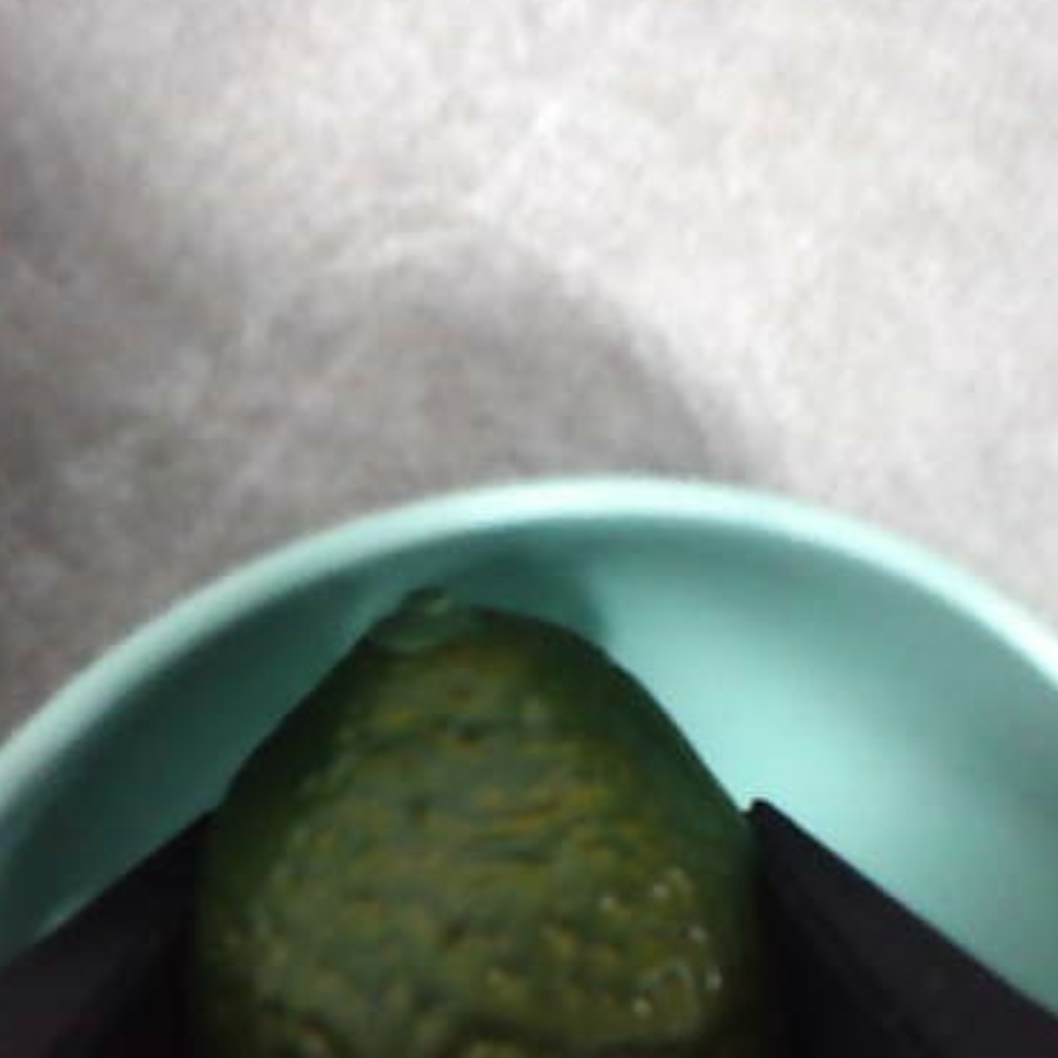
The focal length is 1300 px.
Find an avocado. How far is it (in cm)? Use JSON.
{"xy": [480, 959], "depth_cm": 8.1}
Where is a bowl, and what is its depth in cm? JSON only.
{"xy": [855, 680], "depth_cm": 13.6}
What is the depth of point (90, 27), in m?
0.147
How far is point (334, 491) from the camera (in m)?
0.154
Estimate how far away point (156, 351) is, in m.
0.150
